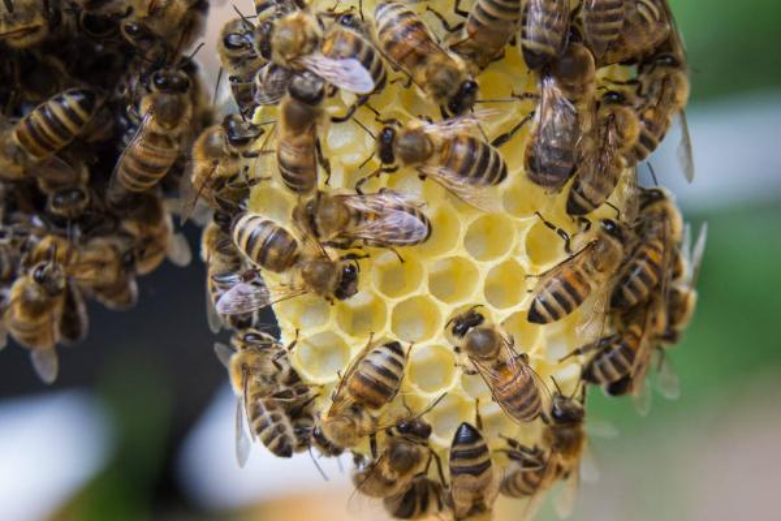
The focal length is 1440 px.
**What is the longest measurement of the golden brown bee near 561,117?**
1.3 cm

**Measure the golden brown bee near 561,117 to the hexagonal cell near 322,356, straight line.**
3.3 cm

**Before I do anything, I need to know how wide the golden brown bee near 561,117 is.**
0.5 cm

